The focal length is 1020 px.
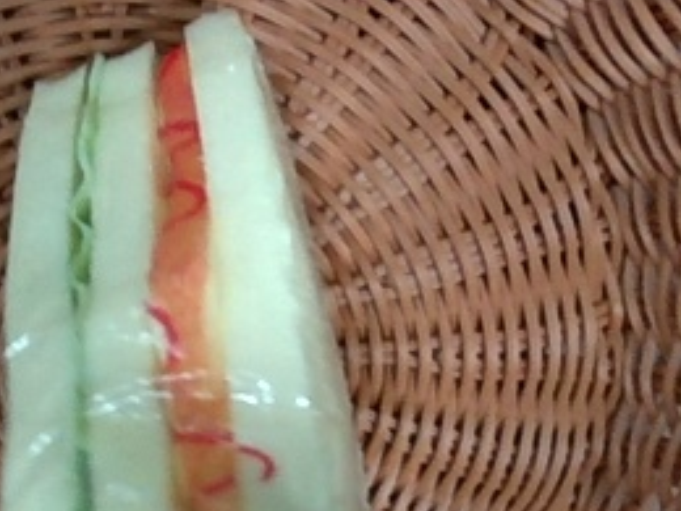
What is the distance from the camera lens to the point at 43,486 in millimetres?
158

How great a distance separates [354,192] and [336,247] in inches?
0.50

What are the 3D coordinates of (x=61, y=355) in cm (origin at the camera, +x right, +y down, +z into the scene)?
(-4.4, 1.6, 16.0)

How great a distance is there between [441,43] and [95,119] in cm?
7.5

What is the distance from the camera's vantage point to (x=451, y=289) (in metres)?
0.223

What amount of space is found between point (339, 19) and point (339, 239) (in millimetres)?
47

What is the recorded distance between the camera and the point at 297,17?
0.210m

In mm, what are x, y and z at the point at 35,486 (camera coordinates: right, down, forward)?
(-48, 36, 159)

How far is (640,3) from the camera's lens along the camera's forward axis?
0.188m

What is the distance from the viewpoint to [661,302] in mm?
221

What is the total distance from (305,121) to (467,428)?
78mm

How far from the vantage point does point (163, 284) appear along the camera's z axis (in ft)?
0.523

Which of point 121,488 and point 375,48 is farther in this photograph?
point 375,48

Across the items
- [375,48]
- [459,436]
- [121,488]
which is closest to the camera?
[121,488]

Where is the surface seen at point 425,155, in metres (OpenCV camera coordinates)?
(0.018, -0.021, 0.217)

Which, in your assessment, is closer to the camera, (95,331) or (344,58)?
(95,331)

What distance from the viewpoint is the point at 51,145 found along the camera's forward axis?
0.183 meters

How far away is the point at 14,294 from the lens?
172 mm

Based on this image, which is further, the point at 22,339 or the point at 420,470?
the point at 420,470

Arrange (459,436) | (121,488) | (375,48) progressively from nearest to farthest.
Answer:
(121,488), (375,48), (459,436)

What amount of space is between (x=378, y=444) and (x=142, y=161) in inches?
3.63

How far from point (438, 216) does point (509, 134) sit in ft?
0.075

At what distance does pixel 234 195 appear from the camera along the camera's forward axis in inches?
6.62
